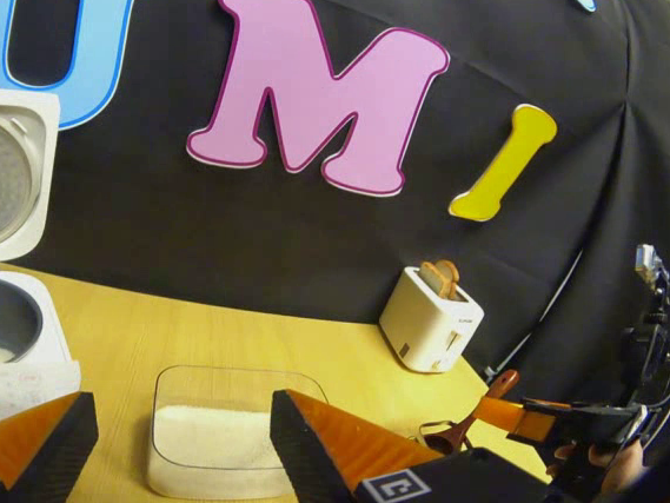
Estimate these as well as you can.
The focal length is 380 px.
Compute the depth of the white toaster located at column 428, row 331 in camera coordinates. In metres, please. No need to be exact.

0.69 meters

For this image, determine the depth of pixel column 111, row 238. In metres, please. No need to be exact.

0.54 meters

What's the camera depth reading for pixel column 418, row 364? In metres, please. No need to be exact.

0.71 meters

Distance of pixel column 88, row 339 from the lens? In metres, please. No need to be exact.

0.48 meters

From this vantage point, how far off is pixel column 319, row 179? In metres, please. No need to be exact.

0.58 meters

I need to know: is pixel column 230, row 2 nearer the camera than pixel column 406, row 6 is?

yes

